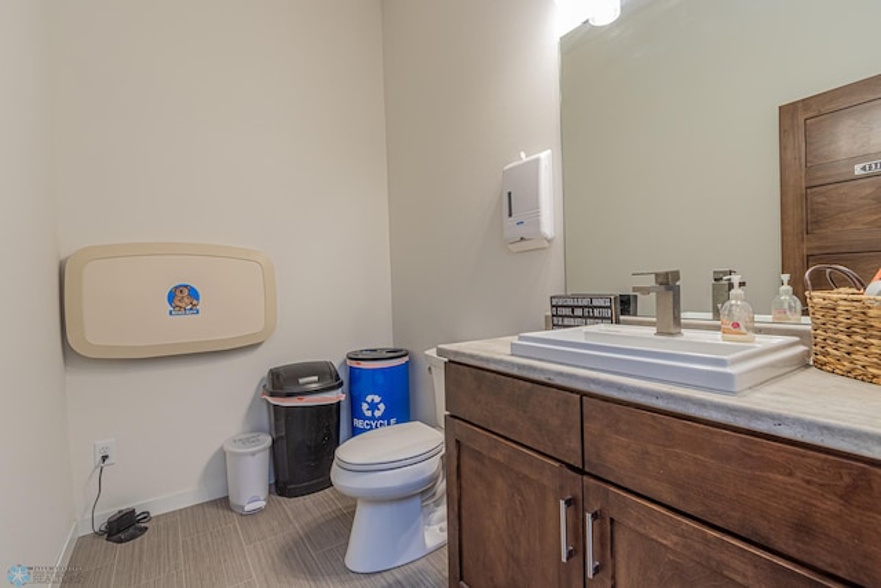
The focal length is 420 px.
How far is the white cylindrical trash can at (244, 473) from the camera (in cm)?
198.5
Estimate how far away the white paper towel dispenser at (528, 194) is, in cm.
163.4
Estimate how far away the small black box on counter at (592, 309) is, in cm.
141.5
